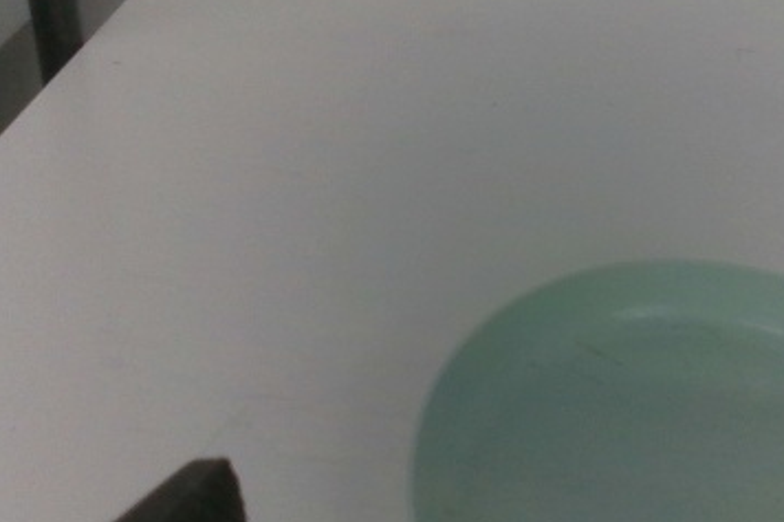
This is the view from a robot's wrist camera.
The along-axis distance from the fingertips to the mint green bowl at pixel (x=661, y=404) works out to 16.3 centimeters.
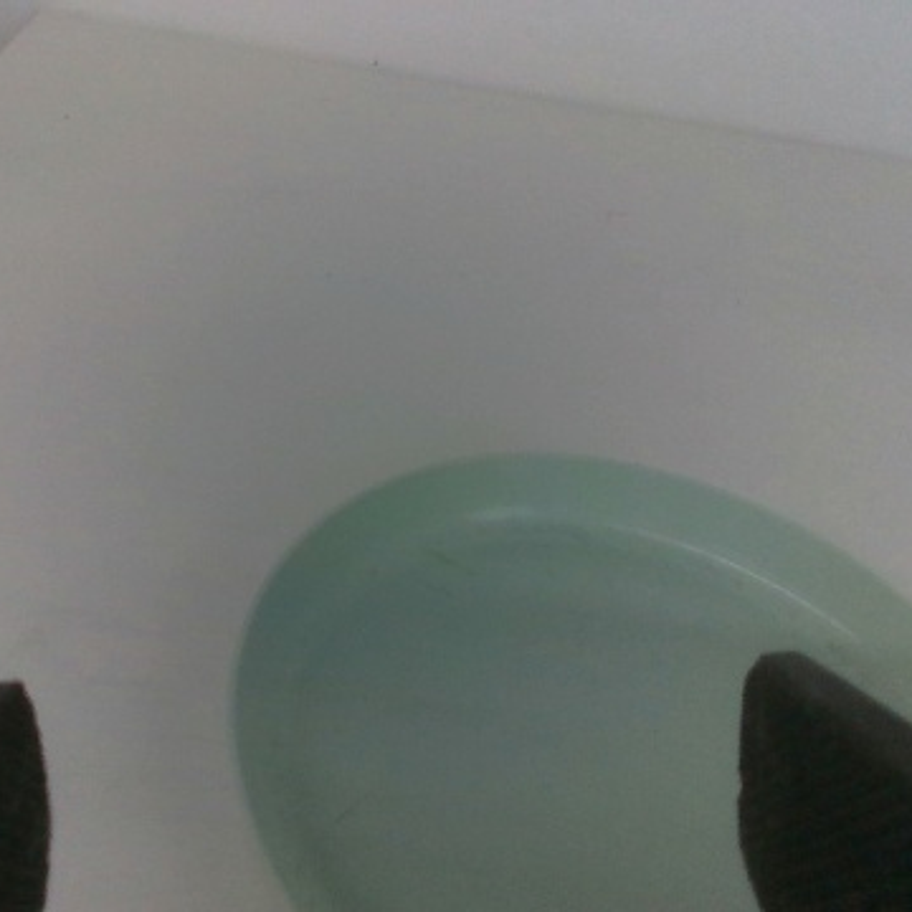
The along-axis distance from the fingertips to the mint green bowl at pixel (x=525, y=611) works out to 16.6 centimeters.
